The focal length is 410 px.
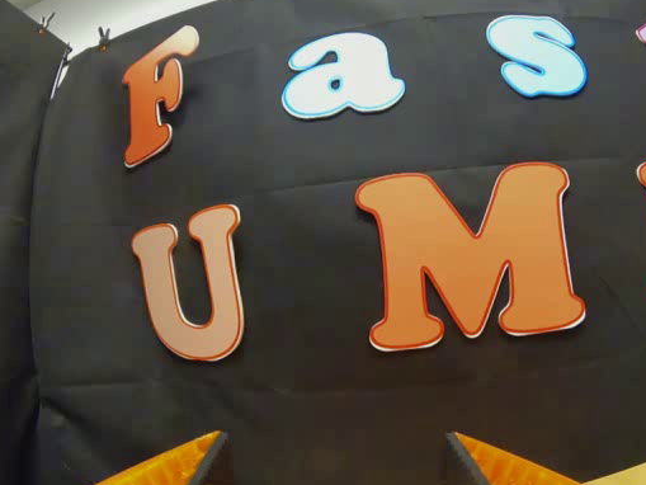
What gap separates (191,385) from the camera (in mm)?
725

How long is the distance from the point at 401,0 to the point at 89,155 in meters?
0.962

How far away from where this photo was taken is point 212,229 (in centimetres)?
78.8

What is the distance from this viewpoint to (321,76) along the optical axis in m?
0.857

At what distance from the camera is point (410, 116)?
769 millimetres

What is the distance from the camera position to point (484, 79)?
2.478 ft

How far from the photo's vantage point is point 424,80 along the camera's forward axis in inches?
31.02

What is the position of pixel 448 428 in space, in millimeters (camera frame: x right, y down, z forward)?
(223, 373, 627)

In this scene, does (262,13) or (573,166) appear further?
(262,13)

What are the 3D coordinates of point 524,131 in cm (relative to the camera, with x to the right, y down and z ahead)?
(39.1, -25.1, 69.7)

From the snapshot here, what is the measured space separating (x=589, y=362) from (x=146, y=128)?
3.828 feet

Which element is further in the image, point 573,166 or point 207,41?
point 207,41

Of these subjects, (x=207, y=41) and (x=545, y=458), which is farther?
(x=207, y=41)

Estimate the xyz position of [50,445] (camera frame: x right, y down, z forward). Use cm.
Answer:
(-71.2, 57.6, 74.4)

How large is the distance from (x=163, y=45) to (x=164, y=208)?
678mm

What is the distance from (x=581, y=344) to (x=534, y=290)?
145 millimetres

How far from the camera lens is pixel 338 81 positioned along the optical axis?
845 millimetres

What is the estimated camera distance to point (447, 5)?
0.850m

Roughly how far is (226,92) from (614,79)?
92.6 cm

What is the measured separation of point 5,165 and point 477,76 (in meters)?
1.279

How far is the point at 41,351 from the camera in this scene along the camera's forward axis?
2.726 ft
